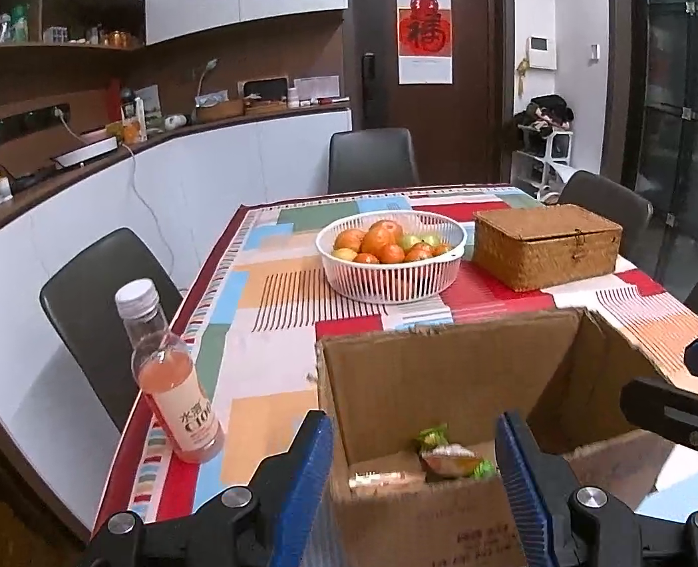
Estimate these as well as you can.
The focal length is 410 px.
1. What's the depth of the wicker box seen at <545, 245> in this frame? (in centimetres) Round it. Just the number.
60
2. The pink drink bottle seen at <169, 376> nearer to the lens than the white fruit basket seen at <390, 256>?
yes
3. What is the distance between the camera and point <256, 157>? (in centimetres) Round it. Just the number.
196
4. Relative to the camera, is the open cardboard box seen at <439, 376> nearer than point <462, 38>?
yes
5. How far is point <249, 306> from me, looking through this camera? (in centimetres) Round it. Just the number.
68
6. Checking: how far is point <273, 174> from my camera right now? (in centimetres) Round it. Just the number.
200
7. What distance is there between the open cardboard box seen at <439, 376> and the white fruit basket seen at <390, 256>? (in centimetres) Round it. Just the number.
32
